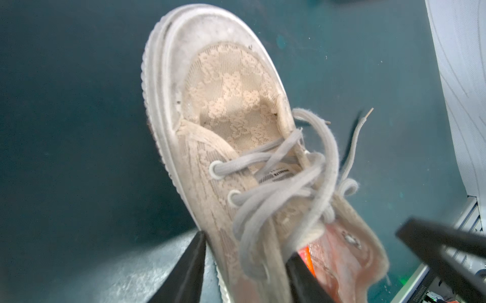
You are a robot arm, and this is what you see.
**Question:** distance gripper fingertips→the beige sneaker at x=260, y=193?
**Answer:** 0.037 meters

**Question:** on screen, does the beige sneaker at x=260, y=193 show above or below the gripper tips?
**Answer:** above

